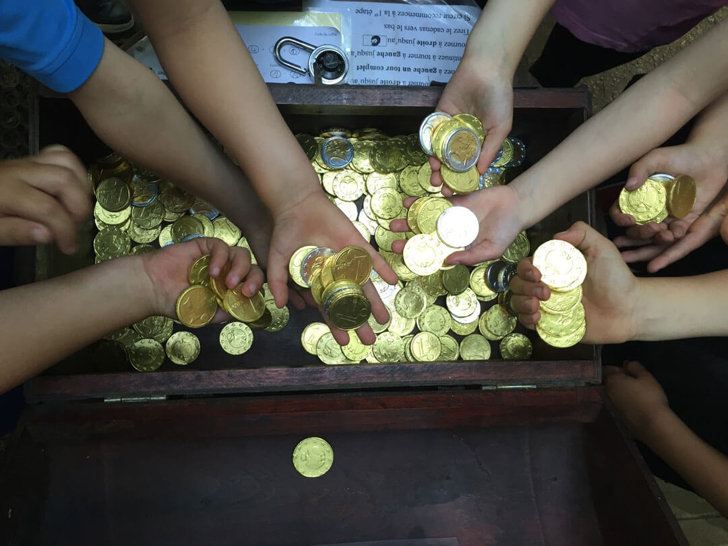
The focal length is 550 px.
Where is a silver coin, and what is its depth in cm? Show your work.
Pixel: (458, 226)
Opposite edges: (437, 228), (480, 224)
Size in the image = sqrt((480 - 437)**2 + (228 - 224)**2) = 43 px
True size ~ 3.2 cm
Depth = focal length * true size / size in the image = 550 * 3.2 / 43 = 40.9 cm
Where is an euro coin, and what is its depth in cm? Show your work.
Pixel: (560, 265)
Opposite edges: (538, 247), (582, 282)
Size in the image = sqrt((582 - 538)**2 + (282 - 247)**2) = 56 px
True size ~ 4.1 cm
Depth = focal length * true size / size in the image = 550 * 4.1 / 56 = 40.3 cm
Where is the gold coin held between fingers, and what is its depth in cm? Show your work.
Pixel: (196, 307)
Opposite edges: (187, 325), (206, 286)
Size in the image = sqrt((206 - 187)**2 + (325 - 286)**2) = 43 px
True size ~ 3.1 cm
Depth = focal length * true size / size in the image = 550 * 3.1 / 43 = 39.7 cm
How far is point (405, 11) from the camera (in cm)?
50.7
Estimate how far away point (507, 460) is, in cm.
43.2
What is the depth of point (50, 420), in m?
0.37
